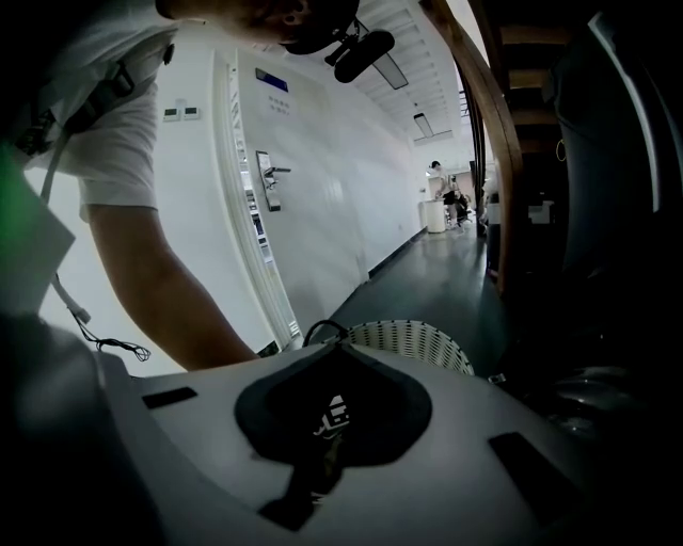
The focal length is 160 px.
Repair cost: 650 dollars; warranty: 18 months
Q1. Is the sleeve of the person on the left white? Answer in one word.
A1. Yes

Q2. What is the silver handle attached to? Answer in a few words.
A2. The white door

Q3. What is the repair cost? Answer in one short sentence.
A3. The repair cost is 650 dollars.

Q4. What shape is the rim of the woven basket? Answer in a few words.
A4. Round and curved

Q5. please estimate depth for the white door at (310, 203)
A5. 1.02 meters

